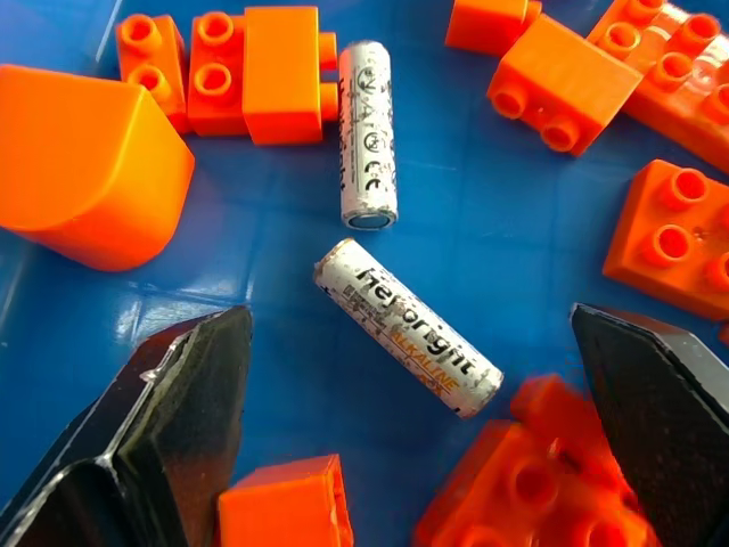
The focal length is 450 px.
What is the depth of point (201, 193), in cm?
11.8
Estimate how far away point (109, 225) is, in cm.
9.0
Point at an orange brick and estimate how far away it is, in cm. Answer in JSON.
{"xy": [150, 46], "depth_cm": 11.4}
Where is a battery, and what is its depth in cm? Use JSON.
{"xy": [416, 336], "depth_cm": 9.7}
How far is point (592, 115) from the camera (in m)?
0.109
